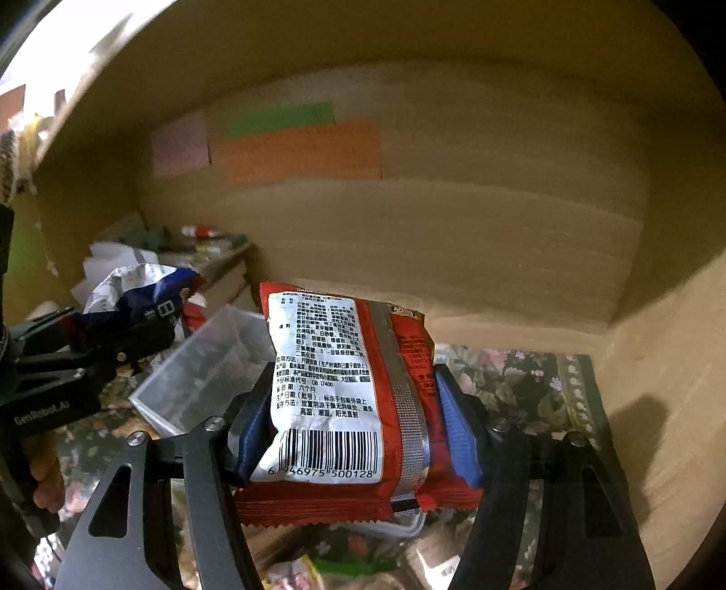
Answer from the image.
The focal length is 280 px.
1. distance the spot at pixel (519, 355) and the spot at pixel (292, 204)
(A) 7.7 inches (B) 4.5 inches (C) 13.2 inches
C
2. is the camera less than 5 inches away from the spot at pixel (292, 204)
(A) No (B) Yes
A
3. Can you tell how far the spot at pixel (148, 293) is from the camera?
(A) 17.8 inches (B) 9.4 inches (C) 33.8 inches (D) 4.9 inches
D
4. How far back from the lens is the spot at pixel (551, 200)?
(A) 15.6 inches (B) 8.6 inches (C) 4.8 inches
B
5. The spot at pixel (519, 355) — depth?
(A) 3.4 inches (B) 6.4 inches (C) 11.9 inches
C
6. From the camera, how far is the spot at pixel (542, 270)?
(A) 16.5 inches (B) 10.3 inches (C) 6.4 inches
B
